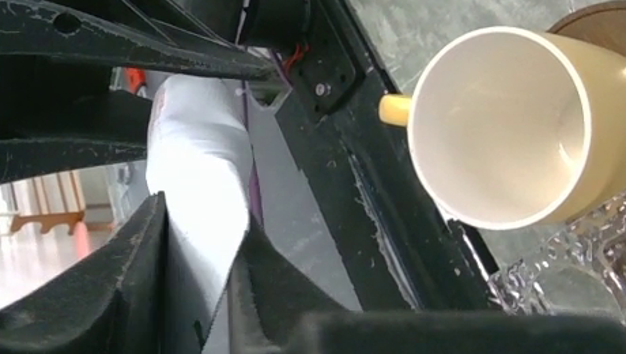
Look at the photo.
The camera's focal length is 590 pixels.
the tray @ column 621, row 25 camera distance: 0.31 m
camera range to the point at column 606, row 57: 0.25 m
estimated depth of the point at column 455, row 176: 0.28 m
